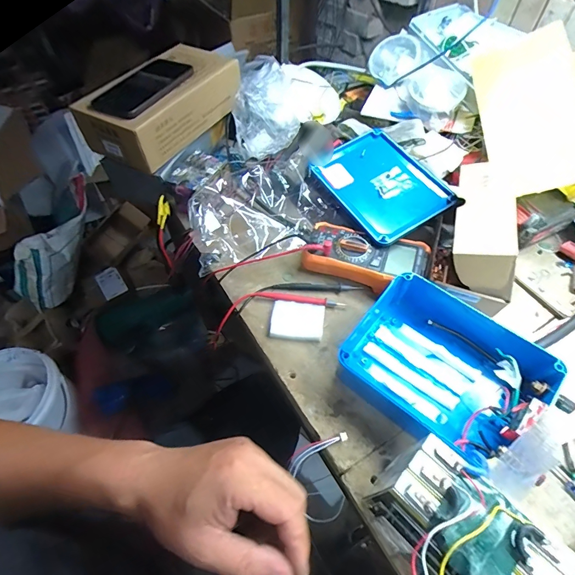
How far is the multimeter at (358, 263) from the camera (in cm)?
52.7
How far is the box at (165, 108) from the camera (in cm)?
61.7
